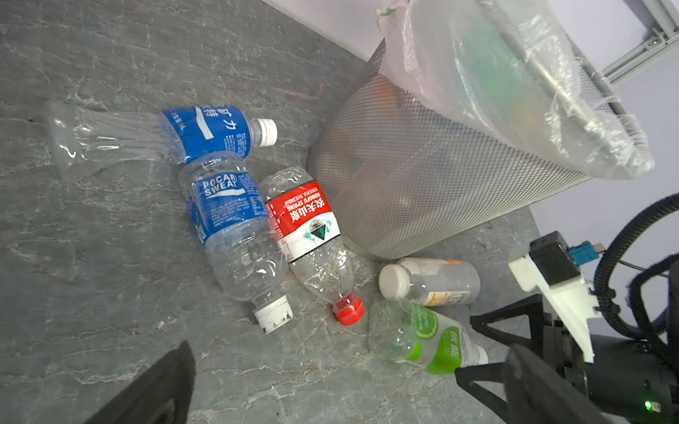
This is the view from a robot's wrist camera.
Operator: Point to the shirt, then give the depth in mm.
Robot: not in frame
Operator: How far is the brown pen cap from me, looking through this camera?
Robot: no brown pen cap in this image
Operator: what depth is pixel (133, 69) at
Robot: around 346 mm
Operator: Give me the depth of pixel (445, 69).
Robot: around 210 mm
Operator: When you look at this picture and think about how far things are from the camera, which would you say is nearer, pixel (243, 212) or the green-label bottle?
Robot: pixel (243, 212)
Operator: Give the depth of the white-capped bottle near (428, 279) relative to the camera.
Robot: around 396 mm
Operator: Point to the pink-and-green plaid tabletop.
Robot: not found
